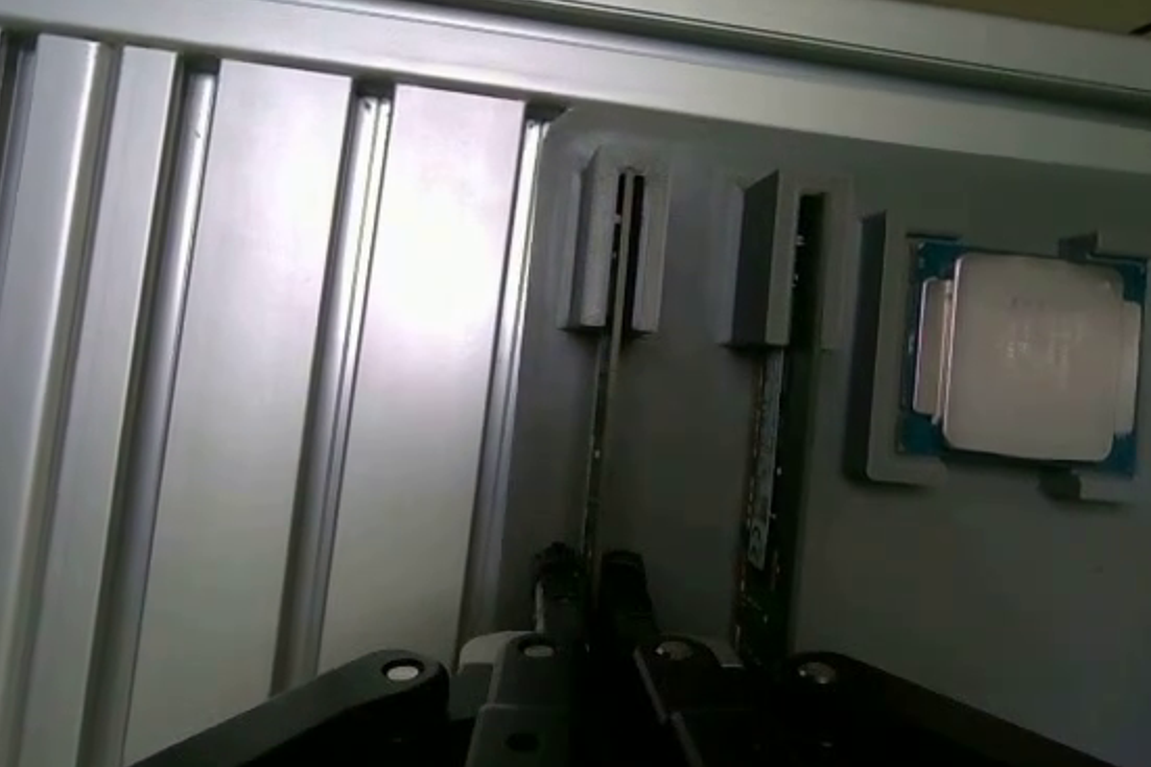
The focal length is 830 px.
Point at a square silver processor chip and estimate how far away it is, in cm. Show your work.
Location: (1030, 337)
Opposite edges: (1020, 456), (1034, 258)
Span in the image = sqrt((1034 - 1020)^2 + (456 - 258)^2) = 198 px
True span ≈ 4.2 cm
Distance = focal length * true span / span in the image = 830 * 4.2 / 198 = 17.6 cm
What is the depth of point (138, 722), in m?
0.176
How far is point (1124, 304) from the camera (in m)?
0.176
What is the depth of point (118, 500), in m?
0.179
